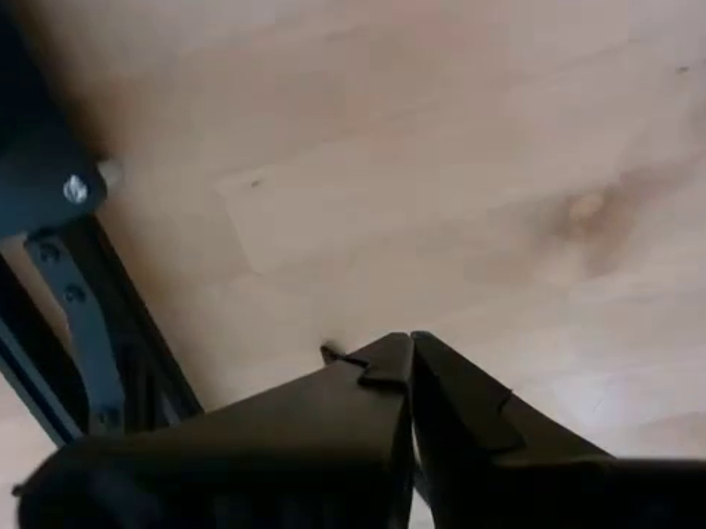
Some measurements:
pixel (689,24) observed depth (centimeters) = 18
pixel (274,325) range from camera (centimeters) = 24
line length pixel (274,325) to pixel (381,429) (centimeters) = 18
